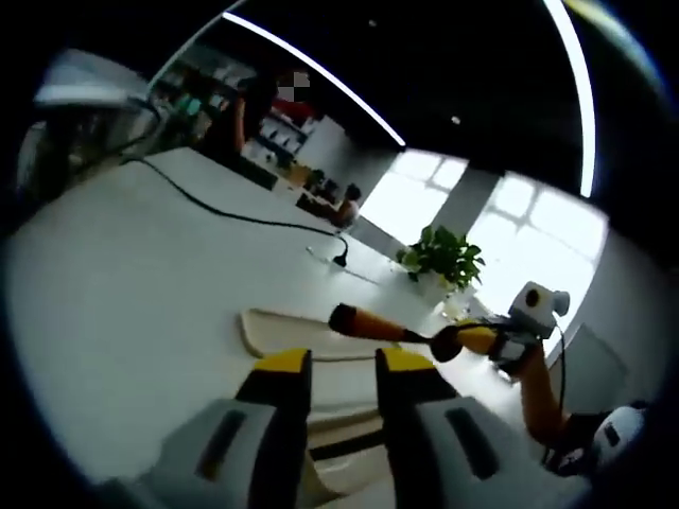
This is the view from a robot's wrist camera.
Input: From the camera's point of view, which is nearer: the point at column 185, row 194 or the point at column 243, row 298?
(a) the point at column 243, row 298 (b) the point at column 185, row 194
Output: a
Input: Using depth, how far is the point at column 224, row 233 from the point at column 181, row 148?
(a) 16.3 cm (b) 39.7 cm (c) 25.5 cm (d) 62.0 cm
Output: d
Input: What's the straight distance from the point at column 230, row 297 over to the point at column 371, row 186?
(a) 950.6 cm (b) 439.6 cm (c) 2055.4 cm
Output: b
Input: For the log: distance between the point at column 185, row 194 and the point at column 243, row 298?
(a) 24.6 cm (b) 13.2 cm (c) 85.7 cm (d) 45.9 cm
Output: a
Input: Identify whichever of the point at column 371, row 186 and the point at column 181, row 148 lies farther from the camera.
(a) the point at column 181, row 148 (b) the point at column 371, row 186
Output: b
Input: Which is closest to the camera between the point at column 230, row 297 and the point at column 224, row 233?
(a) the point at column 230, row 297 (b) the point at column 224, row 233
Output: a
